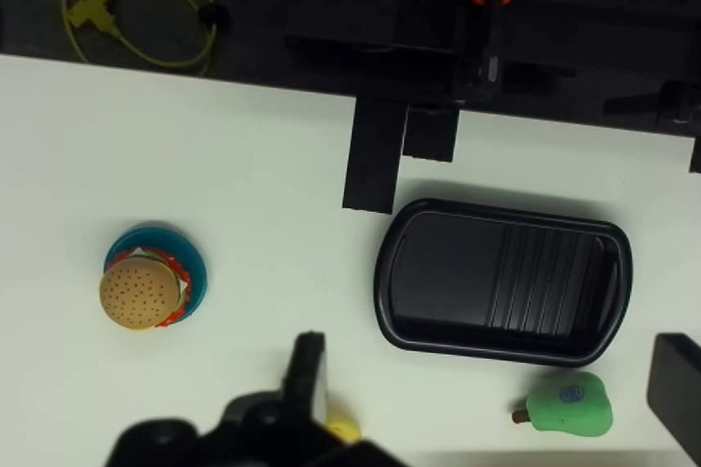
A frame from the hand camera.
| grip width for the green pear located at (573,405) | 8.4 cm |
